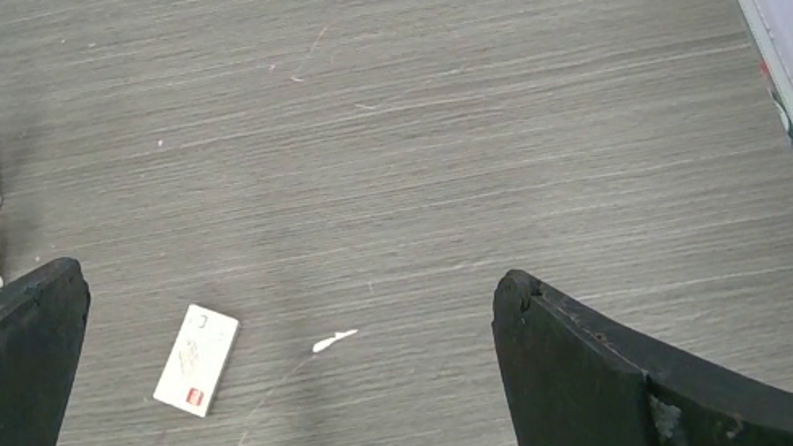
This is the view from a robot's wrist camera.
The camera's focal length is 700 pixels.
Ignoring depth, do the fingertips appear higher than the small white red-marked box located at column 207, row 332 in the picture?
Yes.

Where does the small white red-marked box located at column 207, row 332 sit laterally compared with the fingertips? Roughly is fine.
About 5 cm left, I think.

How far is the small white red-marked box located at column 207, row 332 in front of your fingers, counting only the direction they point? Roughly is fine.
11 cm.

